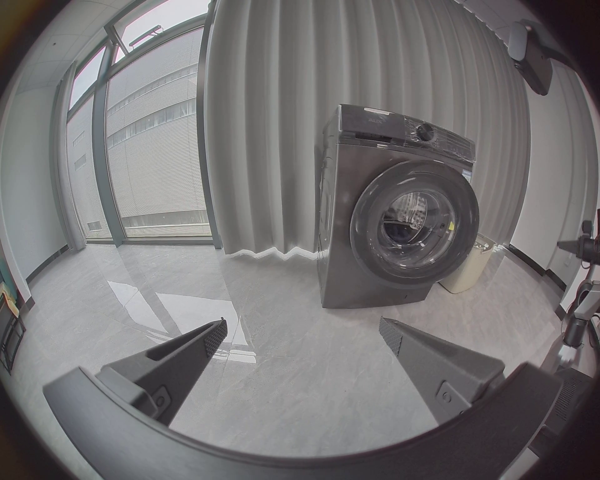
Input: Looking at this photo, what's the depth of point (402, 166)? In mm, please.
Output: 451 mm
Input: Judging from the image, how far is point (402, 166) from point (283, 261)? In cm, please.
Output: 93.2 cm
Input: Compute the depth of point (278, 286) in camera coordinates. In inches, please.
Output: 36.1 in
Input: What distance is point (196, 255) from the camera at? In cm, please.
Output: 121.1 cm
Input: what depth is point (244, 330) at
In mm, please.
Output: 649 mm
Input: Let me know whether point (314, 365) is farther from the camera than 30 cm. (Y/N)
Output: Y
